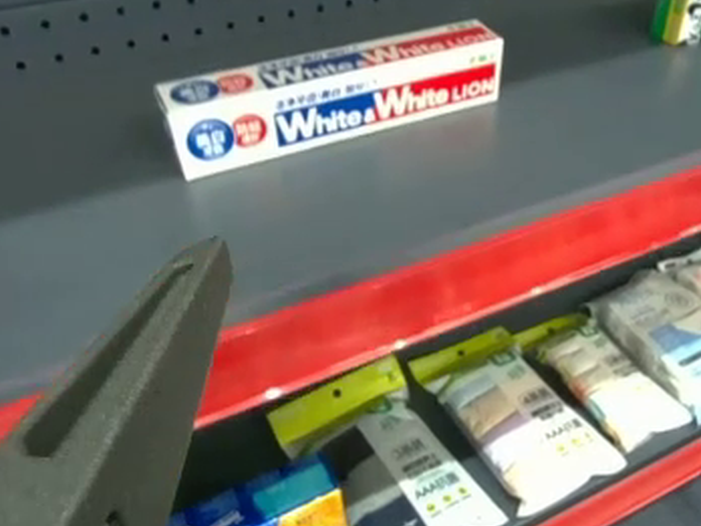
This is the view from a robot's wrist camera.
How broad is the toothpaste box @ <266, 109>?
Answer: approximately 5.4 cm
